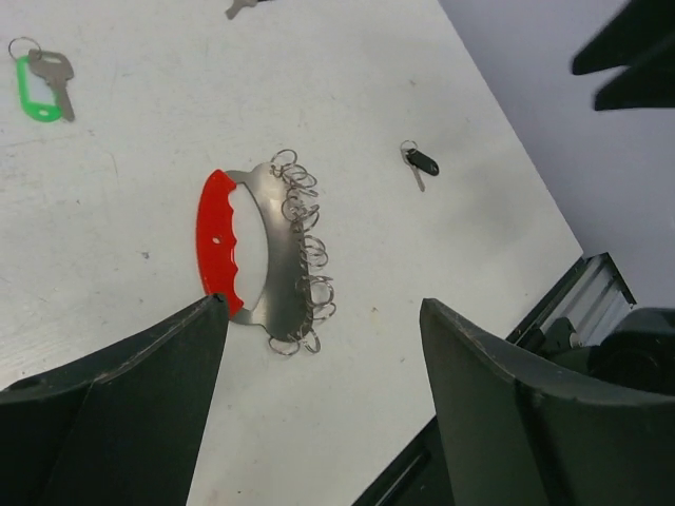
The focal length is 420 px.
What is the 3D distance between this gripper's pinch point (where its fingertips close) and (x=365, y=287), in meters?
0.219

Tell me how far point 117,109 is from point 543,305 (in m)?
0.501

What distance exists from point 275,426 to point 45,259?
0.177m

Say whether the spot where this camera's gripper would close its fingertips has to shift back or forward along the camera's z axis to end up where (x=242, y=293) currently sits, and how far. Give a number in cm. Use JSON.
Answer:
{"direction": "forward", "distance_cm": 15.2}

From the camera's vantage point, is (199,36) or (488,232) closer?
(199,36)

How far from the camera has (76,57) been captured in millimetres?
291

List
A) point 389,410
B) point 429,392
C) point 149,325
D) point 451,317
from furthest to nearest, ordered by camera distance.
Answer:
point 429,392, point 389,410, point 149,325, point 451,317

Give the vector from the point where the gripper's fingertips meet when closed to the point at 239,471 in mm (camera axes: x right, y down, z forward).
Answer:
(-55, 118, 111)

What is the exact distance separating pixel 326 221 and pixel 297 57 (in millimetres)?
182

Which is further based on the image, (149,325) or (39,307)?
(149,325)

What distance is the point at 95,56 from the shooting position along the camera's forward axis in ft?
0.982

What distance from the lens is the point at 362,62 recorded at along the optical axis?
1.557 feet

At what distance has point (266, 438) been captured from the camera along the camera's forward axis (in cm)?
27.6

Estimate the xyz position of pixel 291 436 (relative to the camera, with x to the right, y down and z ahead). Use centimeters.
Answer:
(-3.0, 12.4, 28.6)

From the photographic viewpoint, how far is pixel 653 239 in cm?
59.8

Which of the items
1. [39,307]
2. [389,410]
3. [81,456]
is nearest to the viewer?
[81,456]

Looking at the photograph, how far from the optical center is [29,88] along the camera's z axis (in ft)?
0.873

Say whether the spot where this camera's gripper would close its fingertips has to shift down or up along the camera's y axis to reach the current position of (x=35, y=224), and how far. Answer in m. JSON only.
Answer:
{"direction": "up", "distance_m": 0.037}

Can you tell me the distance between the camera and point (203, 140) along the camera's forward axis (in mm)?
325

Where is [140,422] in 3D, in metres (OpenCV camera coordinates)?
(-0.041, 0.035, 0.087)

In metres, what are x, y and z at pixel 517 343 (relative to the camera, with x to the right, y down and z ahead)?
(0.204, 0.096, 0.462)

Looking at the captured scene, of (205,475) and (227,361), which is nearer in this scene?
(205,475)

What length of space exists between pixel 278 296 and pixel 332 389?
3.21 inches

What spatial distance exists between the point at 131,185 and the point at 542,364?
0.912 feet

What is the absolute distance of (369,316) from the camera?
35.7 cm

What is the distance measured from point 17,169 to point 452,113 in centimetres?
47.9

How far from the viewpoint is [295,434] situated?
0.287 metres
